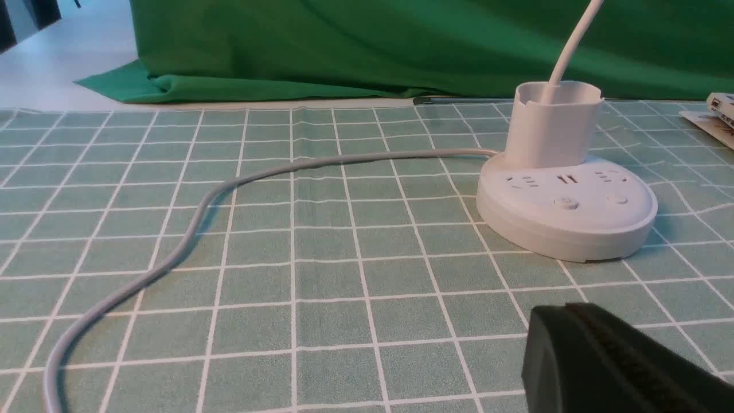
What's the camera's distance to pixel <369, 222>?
41.3 centimeters
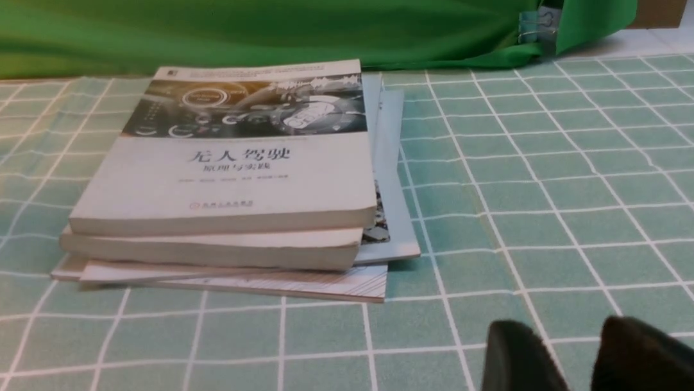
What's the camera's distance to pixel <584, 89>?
60.0 centimeters
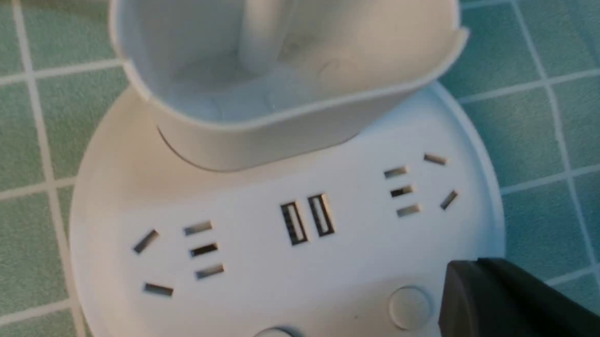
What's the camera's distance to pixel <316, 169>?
14.0 centimeters
